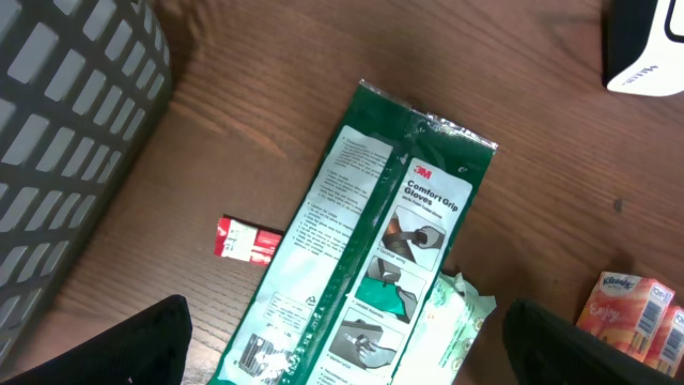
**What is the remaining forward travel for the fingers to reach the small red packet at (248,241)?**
around 18.3 centimetres

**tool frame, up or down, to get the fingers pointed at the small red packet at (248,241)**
down

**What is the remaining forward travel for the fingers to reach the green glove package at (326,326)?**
around 13.6 centimetres

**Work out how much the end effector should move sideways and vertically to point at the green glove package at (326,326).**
left by 1.4 centimetres, down by 15.1 centimetres

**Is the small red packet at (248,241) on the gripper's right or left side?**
left

